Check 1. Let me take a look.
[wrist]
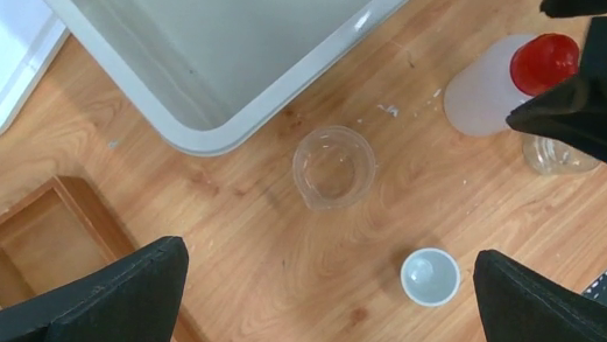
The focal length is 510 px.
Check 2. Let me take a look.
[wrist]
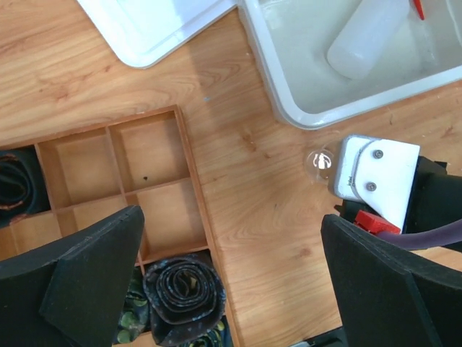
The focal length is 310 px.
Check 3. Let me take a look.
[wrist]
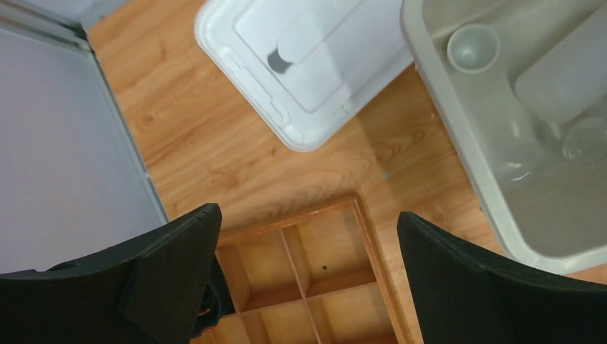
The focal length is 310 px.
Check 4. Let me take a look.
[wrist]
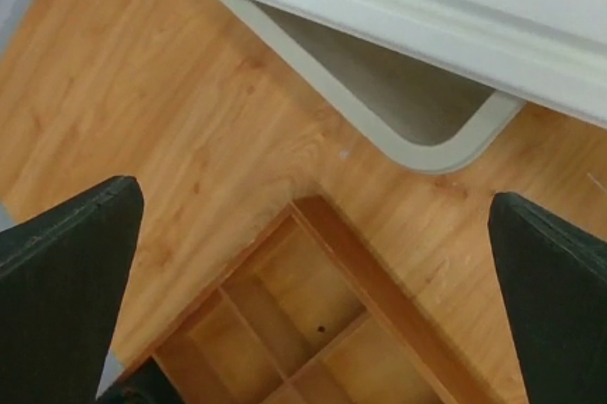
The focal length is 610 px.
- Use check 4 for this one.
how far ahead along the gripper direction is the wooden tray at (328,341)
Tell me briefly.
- 3.2 inches from the fingertips.
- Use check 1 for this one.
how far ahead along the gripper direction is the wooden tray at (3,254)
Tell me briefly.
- Around 5.0 inches forward.
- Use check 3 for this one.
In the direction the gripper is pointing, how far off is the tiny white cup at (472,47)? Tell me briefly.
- Something like 8.8 inches.
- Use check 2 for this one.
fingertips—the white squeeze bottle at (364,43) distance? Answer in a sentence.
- I'd put it at 13.1 inches.
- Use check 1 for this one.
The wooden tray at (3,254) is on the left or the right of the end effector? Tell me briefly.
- Left, that's it.
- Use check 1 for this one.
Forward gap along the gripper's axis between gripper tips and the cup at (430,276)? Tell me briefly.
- About 4.9 inches, forward only.
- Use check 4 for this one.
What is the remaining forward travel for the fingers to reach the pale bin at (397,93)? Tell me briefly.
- About 5.8 inches, forward only.
